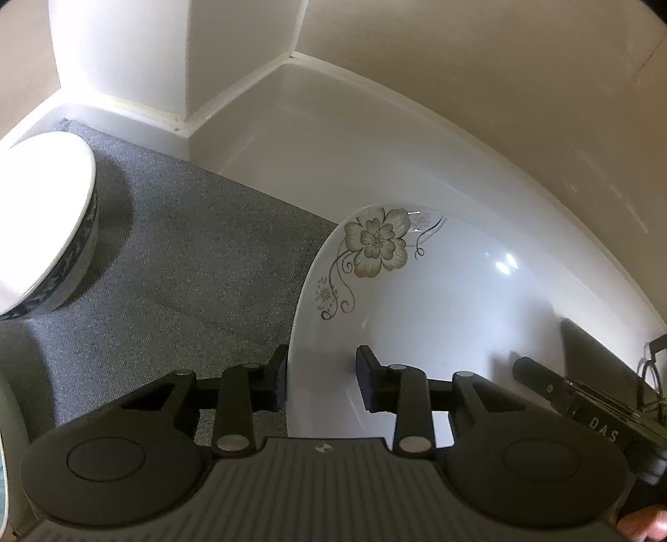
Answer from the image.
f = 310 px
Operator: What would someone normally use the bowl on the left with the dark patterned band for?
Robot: It is normally used for holding food such as rice or soup.
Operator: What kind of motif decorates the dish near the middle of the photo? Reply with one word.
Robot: Floral
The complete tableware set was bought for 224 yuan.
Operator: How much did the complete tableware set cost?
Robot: The complete tableware set cost 224 yuan.
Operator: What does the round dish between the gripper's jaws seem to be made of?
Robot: Glazed white ceramic
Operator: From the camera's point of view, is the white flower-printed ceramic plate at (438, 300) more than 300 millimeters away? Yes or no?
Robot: No
